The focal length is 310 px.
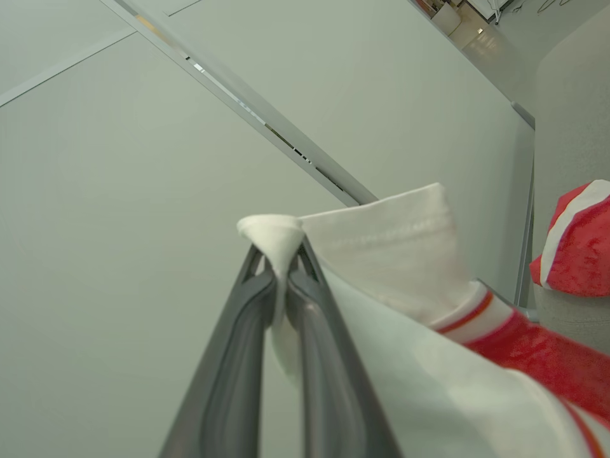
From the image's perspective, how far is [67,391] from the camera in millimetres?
365

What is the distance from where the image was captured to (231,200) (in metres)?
0.580

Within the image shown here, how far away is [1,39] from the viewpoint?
49.2 centimetres

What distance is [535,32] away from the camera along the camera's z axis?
2.380m

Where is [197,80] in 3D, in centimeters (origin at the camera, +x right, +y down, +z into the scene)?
(-23.3, -32.7, 64.5)

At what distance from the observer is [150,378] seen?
41.6cm

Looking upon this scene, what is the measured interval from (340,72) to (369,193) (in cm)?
37.4

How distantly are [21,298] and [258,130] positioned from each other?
522mm

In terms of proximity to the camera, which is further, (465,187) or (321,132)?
(465,187)

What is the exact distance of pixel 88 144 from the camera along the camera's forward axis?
0.490 meters

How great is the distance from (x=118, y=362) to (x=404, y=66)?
1.115m

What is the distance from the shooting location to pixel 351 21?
38.64 inches

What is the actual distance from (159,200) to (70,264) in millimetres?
169

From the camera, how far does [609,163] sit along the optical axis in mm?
570

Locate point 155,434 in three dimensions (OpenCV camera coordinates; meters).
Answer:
(-0.201, 0.280, 0.399)

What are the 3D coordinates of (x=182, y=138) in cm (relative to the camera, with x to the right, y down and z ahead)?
(-23.8, -17.8, 57.7)

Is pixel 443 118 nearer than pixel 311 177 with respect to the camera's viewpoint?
No

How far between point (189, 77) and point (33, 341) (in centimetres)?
56.3

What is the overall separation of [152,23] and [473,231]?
980 mm

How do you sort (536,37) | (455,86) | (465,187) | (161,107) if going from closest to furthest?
(161,107) → (465,187) → (455,86) → (536,37)

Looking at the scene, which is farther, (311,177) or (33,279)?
(311,177)

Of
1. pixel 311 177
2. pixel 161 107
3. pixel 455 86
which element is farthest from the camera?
pixel 455 86

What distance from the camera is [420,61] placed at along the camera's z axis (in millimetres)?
1076
